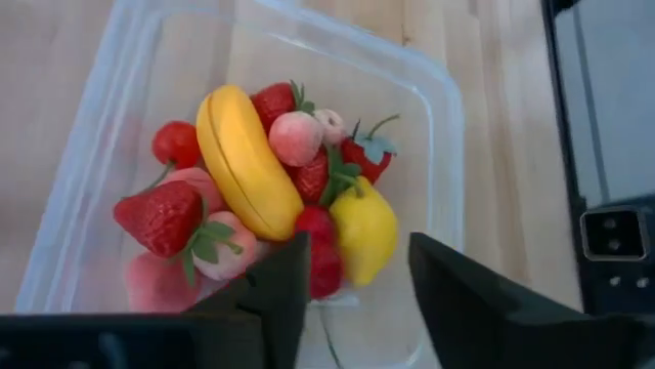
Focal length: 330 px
Input: A crop window is centered on the lemon. To re-center it on the banana, which way should it slide, left or right?
Output: Left
Input: Would choosing the lemon be an error if the request was for whichever of the lemon and the banana is further right in the image?
Output: No
